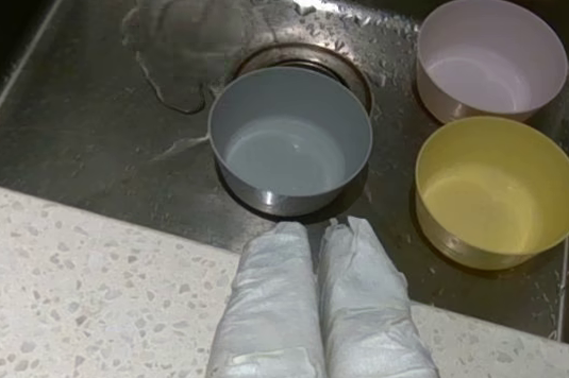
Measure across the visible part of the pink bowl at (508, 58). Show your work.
Actual span ≈ 9.9 cm
Edges: (416, 60), (565, 57)
Apparent span = √((565 − 416)² + (60 − 57)²) = 149 px
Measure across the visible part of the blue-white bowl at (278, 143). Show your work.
Actual span ≈ 10.6 cm
Edges: (226, 185), (348, 89)
Apparent span = √((348 − 226)² + (185 − 89)²) = 155 px
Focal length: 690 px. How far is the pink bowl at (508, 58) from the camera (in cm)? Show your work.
Distance = focal length × actual span ÷ apparent span = 690 × 9.9 ÷ 149 = 45.8 cm
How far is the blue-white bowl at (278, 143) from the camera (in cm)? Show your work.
Distance = focal length × actual span ÷ apparent span = 690 × 10.6 ÷ 155 = 47.2 cm
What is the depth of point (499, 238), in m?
0.422
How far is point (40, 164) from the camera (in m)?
0.468
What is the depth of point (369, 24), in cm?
51.8
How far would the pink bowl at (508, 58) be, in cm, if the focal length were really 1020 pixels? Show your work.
Distance = focal length × actual span ÷ apparent span = 1020 × 9.9 ÷ 149 = 67.8 cm
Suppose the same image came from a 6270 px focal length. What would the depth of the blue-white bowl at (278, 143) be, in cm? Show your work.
Distance = focal length × actual span ÷ apparent span = 6270 × 10.6 ÷ 155 = 428.8 cm
